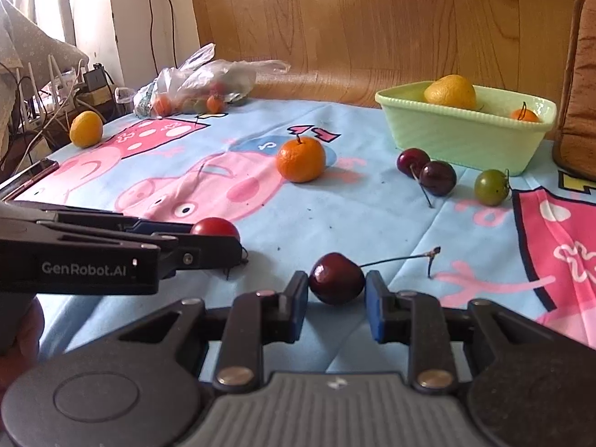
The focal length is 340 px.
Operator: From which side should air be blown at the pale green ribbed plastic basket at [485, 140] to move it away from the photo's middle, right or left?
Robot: left
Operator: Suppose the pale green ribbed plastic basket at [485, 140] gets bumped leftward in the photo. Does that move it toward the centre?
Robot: yes
